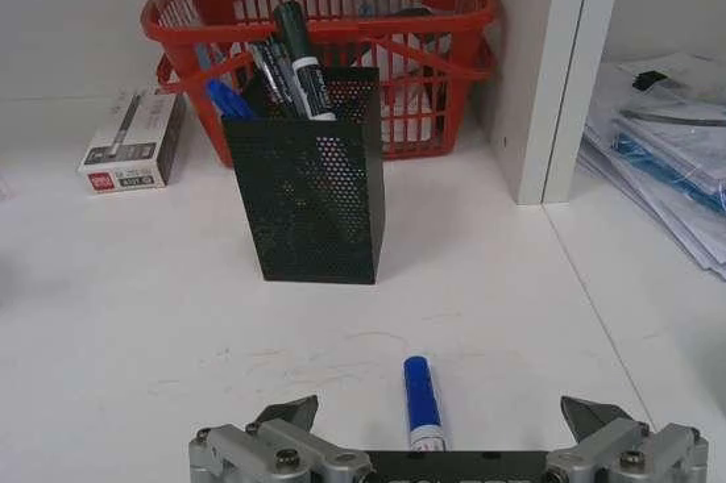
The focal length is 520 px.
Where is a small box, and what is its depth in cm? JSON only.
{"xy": [129, 140], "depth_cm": 41.3}
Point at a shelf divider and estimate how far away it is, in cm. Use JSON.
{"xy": [561, 75], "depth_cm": 32.0}
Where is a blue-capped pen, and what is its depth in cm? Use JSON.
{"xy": [422, 400], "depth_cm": 25.0}
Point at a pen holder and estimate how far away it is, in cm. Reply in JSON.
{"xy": [314, 173], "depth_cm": 27.0}
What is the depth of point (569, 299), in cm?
31.7
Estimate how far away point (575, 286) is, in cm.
32.5
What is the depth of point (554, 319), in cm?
30.5
